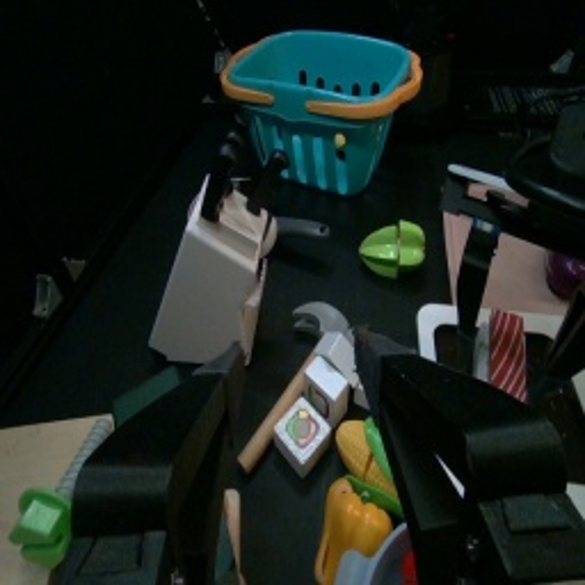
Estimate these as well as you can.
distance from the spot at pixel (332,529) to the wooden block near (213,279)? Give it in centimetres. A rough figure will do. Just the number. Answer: 17
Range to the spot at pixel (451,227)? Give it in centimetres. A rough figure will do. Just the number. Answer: 47
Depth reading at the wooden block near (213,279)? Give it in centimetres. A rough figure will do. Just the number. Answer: 31
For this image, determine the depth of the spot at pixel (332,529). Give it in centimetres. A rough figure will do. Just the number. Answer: 25
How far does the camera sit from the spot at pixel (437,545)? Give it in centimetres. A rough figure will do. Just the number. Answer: 10
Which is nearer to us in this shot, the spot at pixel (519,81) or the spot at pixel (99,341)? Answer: spot at pixel (99,341)
